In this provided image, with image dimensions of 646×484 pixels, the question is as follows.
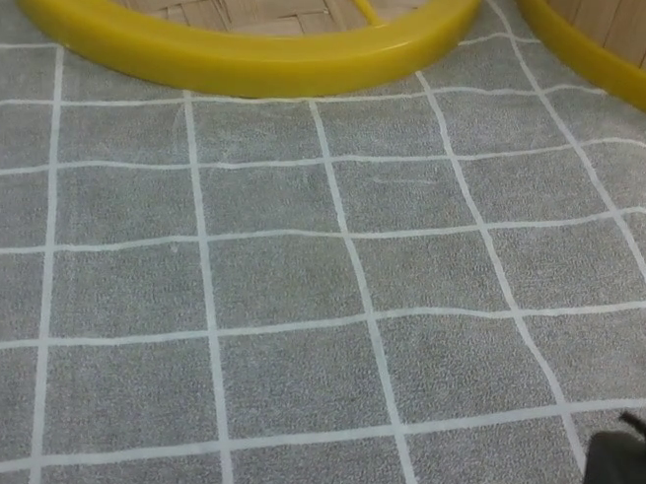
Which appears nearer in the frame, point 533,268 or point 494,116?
point 533,268

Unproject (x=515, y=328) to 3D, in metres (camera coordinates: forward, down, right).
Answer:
(0.277, 0.027, 0.060)

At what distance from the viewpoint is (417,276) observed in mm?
289

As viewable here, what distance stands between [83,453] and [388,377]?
3.46 inches

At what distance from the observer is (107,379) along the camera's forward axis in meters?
0.247

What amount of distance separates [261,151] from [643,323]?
14.3cm

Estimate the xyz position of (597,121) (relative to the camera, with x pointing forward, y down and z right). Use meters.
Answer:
(0.360, -0.048, 0.109)

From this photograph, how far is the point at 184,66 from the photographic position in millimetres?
340

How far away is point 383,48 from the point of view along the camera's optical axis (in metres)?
0.354

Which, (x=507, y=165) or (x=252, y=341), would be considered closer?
(x=252, y=341)

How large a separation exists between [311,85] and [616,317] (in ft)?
0.475

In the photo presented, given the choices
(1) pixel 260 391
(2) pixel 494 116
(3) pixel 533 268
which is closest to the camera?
(1) pixel 260 391

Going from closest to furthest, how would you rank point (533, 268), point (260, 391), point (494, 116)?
point (260, 391), point (533, 268), point (494, 116)

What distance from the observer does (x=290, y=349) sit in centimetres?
26.2

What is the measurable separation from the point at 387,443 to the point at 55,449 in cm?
8.8

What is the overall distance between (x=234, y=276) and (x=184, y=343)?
0.031m

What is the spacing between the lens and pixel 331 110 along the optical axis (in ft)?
1.142

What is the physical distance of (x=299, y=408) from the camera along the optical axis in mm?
248

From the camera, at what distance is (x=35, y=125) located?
1.056ft

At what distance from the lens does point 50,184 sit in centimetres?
30.1

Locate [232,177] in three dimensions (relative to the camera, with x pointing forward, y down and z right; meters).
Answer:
(0.314, -0.023, -0.032)

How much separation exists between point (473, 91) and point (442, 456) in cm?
17.6

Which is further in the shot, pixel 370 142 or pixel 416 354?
pixel 370 142
